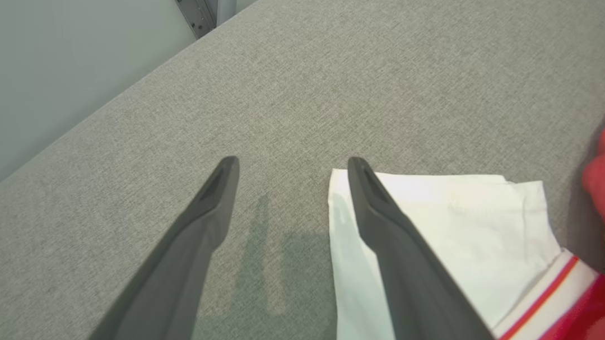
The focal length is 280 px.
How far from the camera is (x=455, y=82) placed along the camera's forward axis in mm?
205

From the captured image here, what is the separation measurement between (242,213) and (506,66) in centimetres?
22.3

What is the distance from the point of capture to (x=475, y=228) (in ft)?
0.56

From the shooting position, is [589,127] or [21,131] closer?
[589,127]

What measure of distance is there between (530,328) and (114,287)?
0.779 feet

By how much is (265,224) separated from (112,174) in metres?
0.12

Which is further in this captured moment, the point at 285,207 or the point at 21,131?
the point at 21,131

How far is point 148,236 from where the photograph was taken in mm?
176

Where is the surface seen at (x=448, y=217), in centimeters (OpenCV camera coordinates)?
(8.9, 2.8, 17.4)

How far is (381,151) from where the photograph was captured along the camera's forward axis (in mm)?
189

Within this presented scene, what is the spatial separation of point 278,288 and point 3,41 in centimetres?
49.7

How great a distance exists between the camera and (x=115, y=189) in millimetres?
189

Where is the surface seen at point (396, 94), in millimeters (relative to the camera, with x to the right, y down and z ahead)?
(69, -56, 203)

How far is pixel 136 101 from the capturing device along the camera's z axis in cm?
21.8

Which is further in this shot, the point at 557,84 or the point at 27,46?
the point at 27,46

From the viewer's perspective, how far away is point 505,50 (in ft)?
0.70

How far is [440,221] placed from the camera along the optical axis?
0.570 ft

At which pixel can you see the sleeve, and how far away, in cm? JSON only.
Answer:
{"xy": [459, 227], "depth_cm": 17.2}
